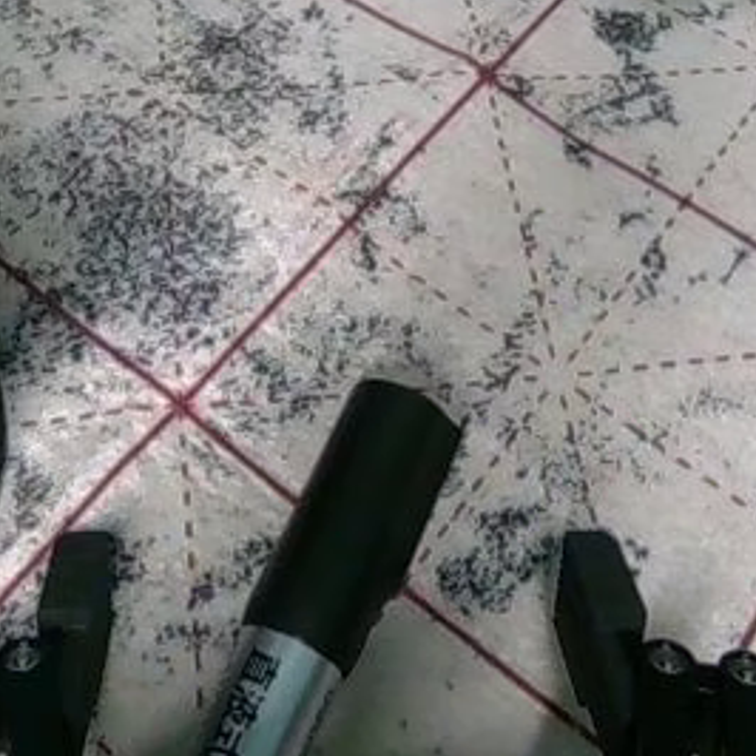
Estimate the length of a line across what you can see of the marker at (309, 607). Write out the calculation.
True size ≈ 1.8 cm
Endpoints: (258, 583), (366, 635)
Size in pixels = √((366 − 258)² + (635 − 583)²) = 120 px
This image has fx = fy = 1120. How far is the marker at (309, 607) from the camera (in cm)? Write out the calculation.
Distance from the camera = focal length × true size / size in pixels = 1120 × 1.8 / 120 = 16.8 cm
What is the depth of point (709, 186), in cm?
23.4
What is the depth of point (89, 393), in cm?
20.3
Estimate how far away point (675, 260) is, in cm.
22.3
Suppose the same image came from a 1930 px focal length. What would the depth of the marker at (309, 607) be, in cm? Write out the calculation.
Distance from the camera = focal length × true size / size in pixels = 1930 × 1.8 / 120 = 28.9 cm
